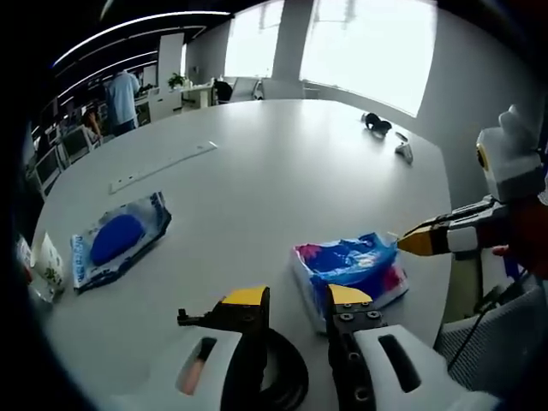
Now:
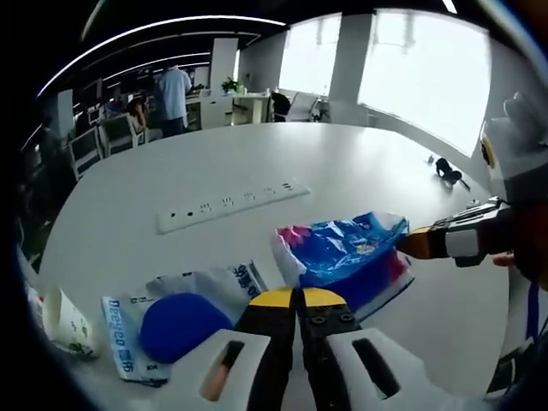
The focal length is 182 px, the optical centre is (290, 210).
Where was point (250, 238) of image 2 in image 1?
[166, 181]
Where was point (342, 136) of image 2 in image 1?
[268, 108]
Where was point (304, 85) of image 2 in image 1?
[248, 70]
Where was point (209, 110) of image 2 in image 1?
[157, 108]
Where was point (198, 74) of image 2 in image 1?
[146, 75]
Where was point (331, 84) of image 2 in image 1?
[274, 65]
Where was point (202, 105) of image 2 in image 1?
[150, 104]
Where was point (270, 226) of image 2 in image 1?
[181, 172]
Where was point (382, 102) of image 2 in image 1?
[323, 76]
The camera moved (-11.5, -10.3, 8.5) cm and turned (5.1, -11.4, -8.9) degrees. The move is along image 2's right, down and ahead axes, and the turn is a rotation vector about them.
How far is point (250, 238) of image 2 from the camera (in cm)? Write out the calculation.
In image 1: (166, 181)
Lens distortion: too large to triangulate
Depth by eye ≈ 25.6 cm
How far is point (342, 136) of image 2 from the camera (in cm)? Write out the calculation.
In image 1: (268, 108)
Lens distortion: too large to triangulate
Depth by eye ≈ 79.8 cm
